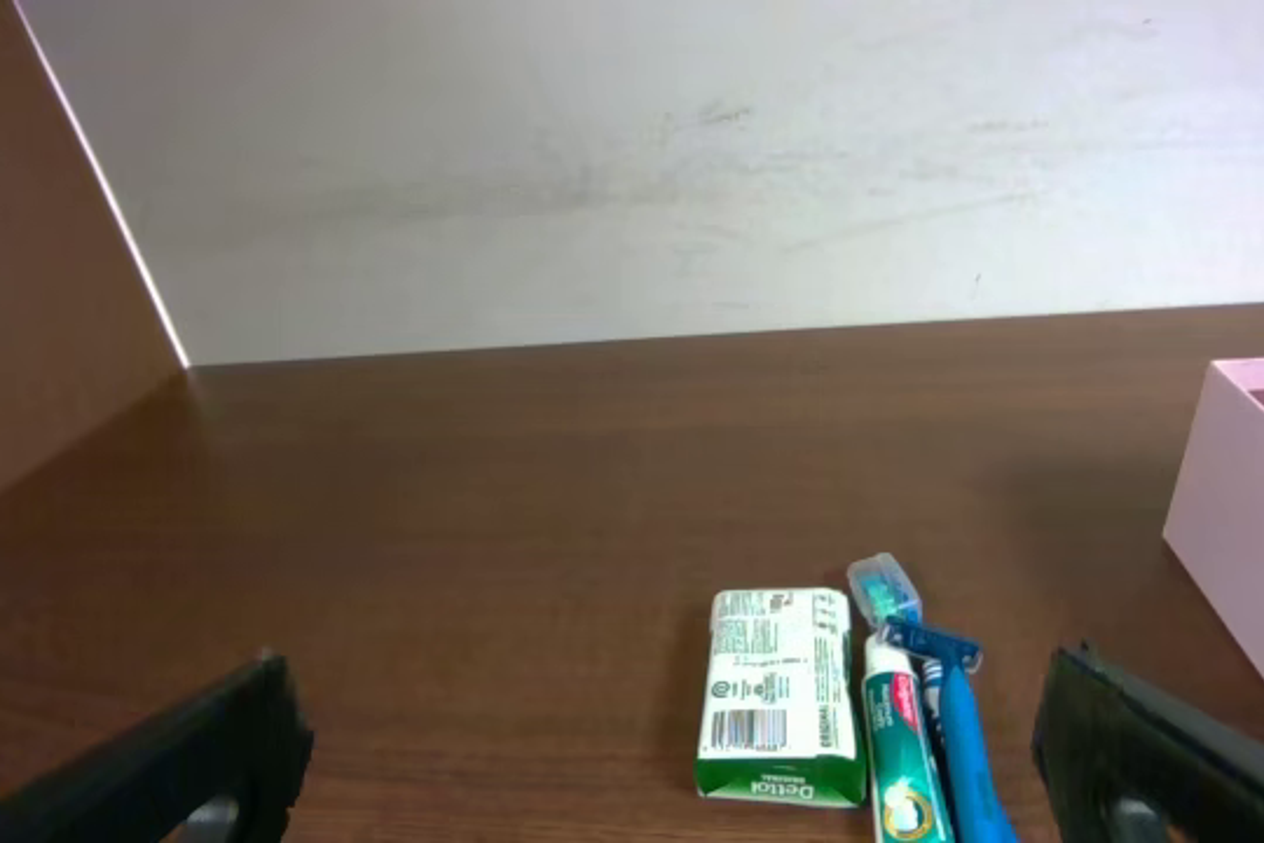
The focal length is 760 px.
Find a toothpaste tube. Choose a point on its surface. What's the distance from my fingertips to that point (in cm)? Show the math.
Where the fingertips would meet: pixel (668, 692), depth ≈ 9.5 cm
Toothpaste tube: pixel (916, 787), depth ≈ 24.4 cm
Forward = object depth − fingertip depth = 24.4 − 9.5 = 14.9 cm
Right of the fingertips ≈ 7.9 cm
Down from the fingertips ≈ 8.4 cm
Straight-line distance = √(forward² + right² + down²) = √(14.9² + 7.9² + 8.4²) = 18.8 cm
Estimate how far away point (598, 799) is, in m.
0.28
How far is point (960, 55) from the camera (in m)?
0.51
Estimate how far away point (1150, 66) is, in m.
0.50
